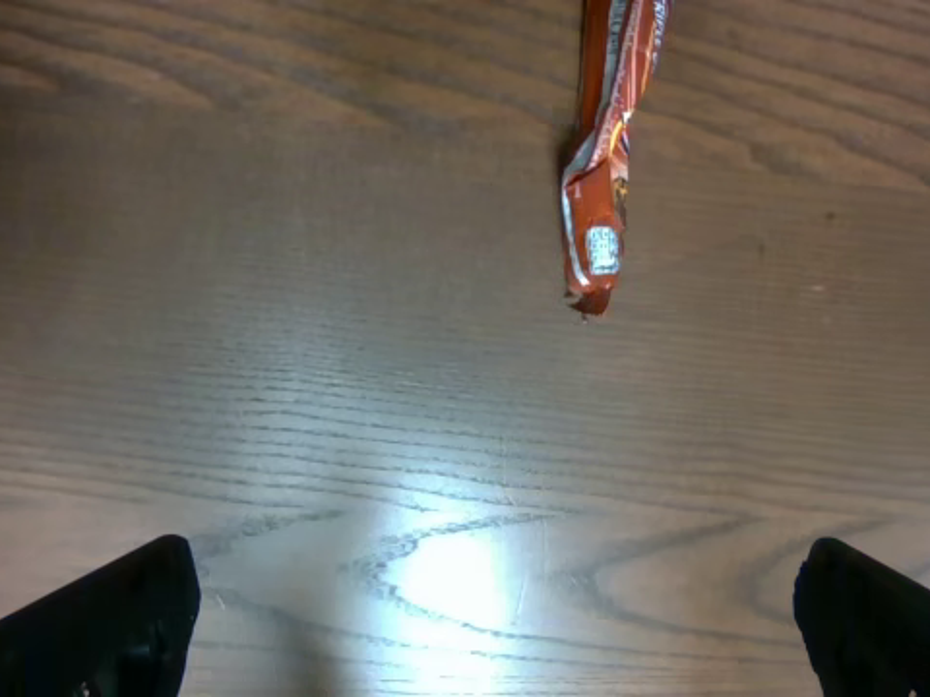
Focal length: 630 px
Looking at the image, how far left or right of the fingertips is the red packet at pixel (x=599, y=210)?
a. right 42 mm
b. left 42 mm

a

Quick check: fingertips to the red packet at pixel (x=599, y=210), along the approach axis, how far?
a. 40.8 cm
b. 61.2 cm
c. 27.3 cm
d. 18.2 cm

d

